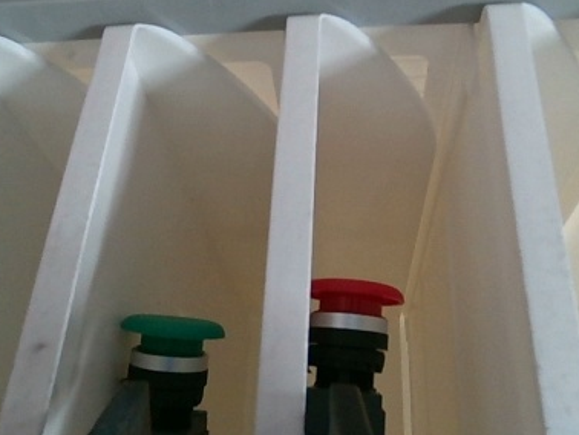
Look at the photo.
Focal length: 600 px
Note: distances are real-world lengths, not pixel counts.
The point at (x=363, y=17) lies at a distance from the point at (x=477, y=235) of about 3.4 inches.
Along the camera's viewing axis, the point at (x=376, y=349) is 8.4 inches out.
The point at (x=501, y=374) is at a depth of 6.8 inches.
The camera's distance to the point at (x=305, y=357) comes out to 6.0 inches.
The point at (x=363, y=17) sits 8.3 inches from the camera.
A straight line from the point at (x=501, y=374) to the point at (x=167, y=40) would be 6.3 inches long.
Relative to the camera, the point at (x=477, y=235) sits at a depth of 8.2 inches.
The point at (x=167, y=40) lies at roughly 8.5 inches from the camera.
